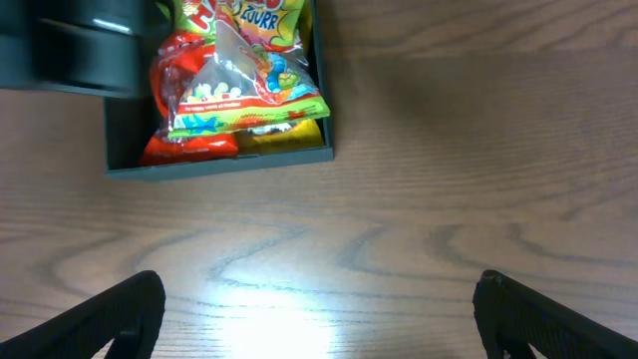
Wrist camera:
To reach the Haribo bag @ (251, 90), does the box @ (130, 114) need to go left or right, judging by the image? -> Right.
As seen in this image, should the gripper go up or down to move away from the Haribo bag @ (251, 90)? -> Down.
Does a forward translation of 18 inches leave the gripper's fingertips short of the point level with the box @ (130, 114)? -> No.
